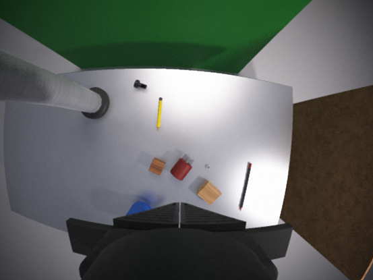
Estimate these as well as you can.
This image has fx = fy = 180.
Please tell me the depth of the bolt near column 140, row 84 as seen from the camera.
43.9 cm.
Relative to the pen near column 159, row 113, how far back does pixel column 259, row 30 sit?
10.6 cm.
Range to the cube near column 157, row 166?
43.2 cm.
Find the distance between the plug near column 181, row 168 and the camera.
42.5 cm.
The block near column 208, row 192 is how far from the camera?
44.7 cm.
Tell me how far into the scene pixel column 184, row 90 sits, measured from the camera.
46.1 cm.
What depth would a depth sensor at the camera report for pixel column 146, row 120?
46.0 cm.
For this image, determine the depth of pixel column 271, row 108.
47.1 cm.
